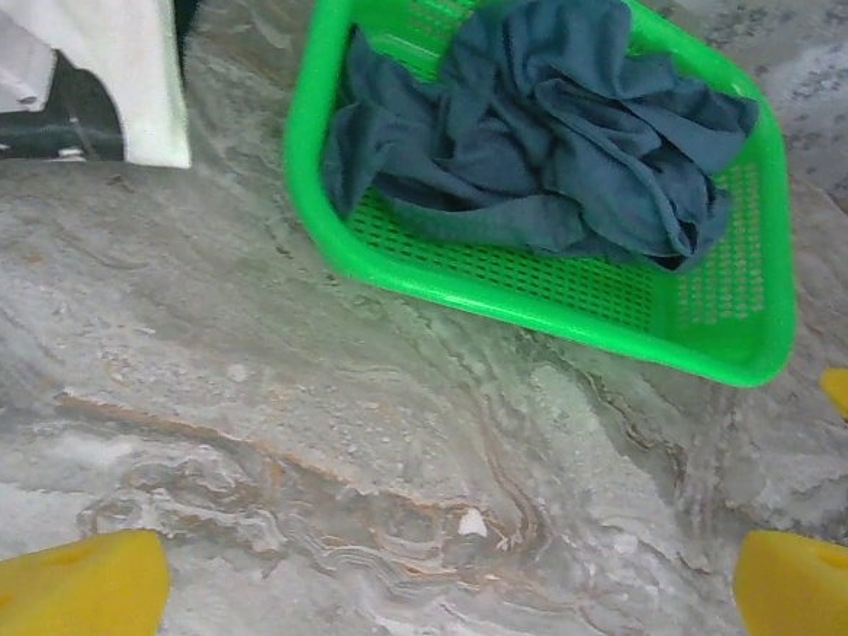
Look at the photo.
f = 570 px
The remaining forward travel before the fingers are even with the cloth at column 552, row 144 is 374 millimetres.
The distance between the lens and the green plastic basket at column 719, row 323 is 445 millimetres.
Measured left/right from the fingertips, the cloth at column 552, row 144 sits 76 millimetres right.
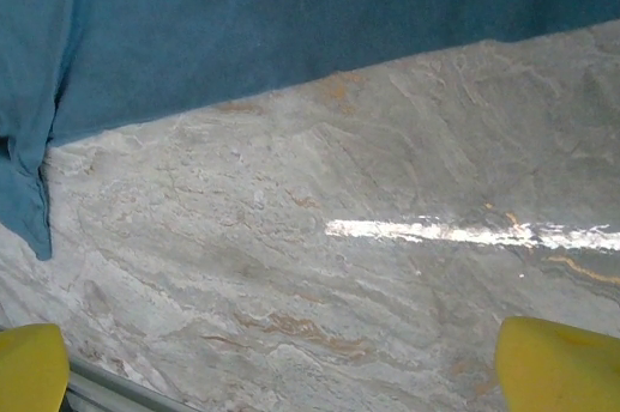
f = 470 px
The remaining forward travel before the fingers are even with the fabric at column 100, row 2 is 159 millimetres.
Measured left/right from the fingertips, the fabric sits 82 millimetres left.
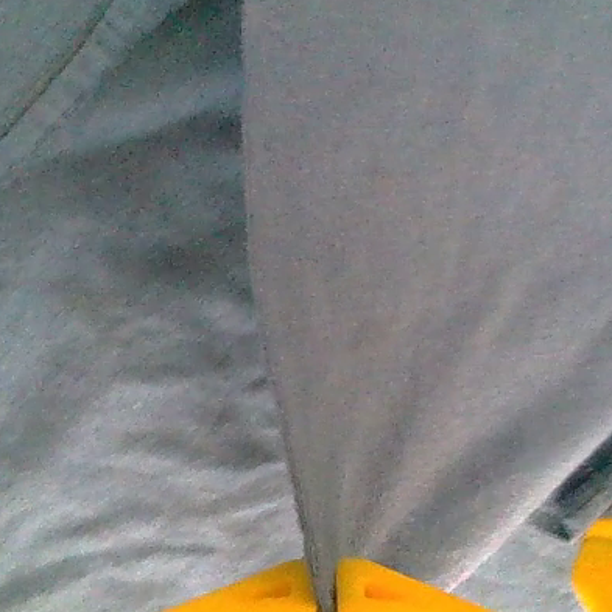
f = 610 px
The remaining forward travel before the fingers are even with the cloth at column 525, row 203 is 93 millimetres.
Measured left/right from the fingertips, the cloth at column 525, row 203 sits 52 millimetres right.
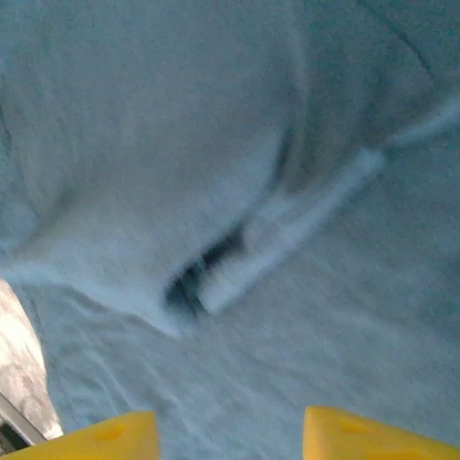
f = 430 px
The remaining forward travel before the fingers are even with the cloth at column 176, row 146 is 73 millimetres.
Measured left/right from the fingertips, the cloth at column 176, row 146 sits 17 millimetres left.
